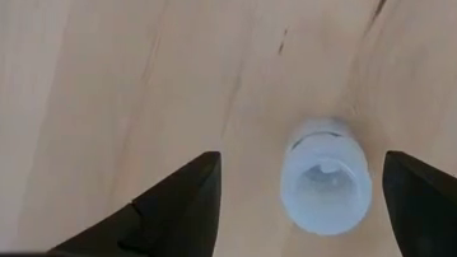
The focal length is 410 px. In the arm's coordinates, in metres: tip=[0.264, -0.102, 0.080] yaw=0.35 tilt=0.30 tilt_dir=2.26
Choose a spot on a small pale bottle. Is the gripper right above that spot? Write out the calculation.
Small pale bottle: at (326, 177)
Going straight down, the gripper lands at: (302, 151)
Offset right in the image ≈ 0.008 m
Offset up in the image ≈ -0.008 m
Image right, in the arm's axes = (cos(yaw), sin(yaw)) = (cos(0.35), sin(0.35)) = (0.939, 0.343)
Image up, in the arm's axes = (-sin(yaw), cos(yaw)) = (-0.343, 0.939)
Move = offset right × image right + offset up × image up = 0.008 × (0.939, 0.343) + (-0.008) × (-0.343, 0.939) = (0.010, -0.005) m
Target = tip + move = (0.264, -0.102) + (0.010, -0.005) = (0.274, -0.107) m
Distance to move = √(0.010² + (-0.005)²) = 0.011 m
Lined up (within 0.02 m)? 0.011 < 0.02, so yes
